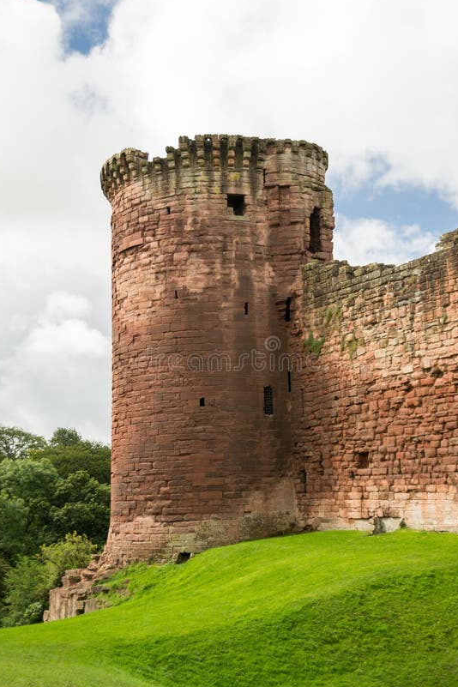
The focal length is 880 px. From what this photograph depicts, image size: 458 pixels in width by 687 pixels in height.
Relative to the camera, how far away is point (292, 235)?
1980cm

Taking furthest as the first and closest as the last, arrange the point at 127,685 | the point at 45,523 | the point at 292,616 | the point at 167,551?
1. the point at 45,523
2. the point at 167,551
3. the point at 292,616
4. the point at 127,685

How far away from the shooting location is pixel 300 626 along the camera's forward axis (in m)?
11.1

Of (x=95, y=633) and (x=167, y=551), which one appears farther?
(x=167, y=551)

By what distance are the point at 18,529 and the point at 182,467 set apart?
21170 millimetres

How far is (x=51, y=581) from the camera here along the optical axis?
26223 mm

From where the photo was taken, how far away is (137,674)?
1024cm

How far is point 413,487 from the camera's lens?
15717mm

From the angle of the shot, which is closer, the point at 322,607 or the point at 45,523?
the point at 322,607

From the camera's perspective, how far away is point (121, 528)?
1936 cm

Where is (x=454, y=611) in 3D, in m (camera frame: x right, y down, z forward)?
(2.83, 3.37, 10.94)

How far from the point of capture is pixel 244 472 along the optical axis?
61.3 ft

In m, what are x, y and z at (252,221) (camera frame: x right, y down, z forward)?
(0.53, -2.75, 19.78)

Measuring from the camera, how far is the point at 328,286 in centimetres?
1868

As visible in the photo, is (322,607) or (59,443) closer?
(322,607)

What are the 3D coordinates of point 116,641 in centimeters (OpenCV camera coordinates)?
(-149, 392, 1149)

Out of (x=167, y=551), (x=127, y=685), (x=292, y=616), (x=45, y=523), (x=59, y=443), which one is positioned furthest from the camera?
(x=59, y=443)

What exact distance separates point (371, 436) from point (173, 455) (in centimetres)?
435

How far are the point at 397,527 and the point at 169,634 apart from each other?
595 centimetres

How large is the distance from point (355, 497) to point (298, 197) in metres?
7.01

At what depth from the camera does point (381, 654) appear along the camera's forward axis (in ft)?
34.0

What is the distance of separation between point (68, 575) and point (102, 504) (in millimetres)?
17629

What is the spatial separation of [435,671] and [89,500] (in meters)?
29.9
